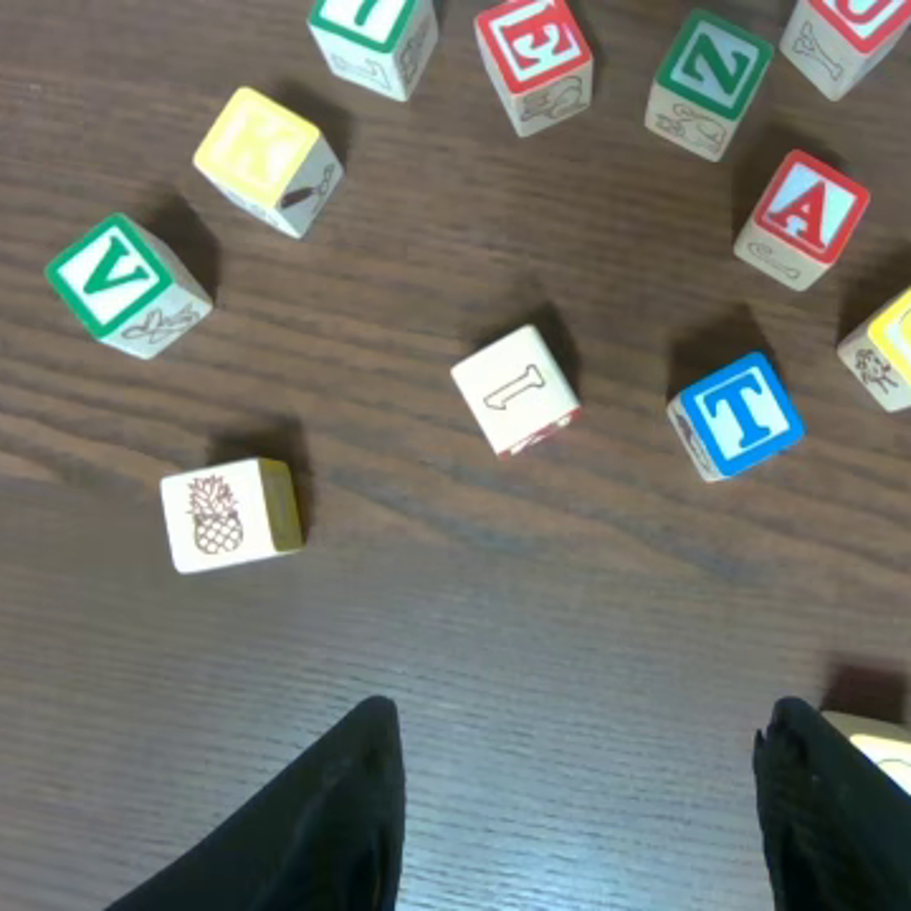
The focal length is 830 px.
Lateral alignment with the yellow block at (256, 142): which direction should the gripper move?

left

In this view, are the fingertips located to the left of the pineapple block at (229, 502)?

No.

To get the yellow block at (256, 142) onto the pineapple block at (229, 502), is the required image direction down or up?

down

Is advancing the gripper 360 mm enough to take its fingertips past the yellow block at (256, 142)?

Yes.

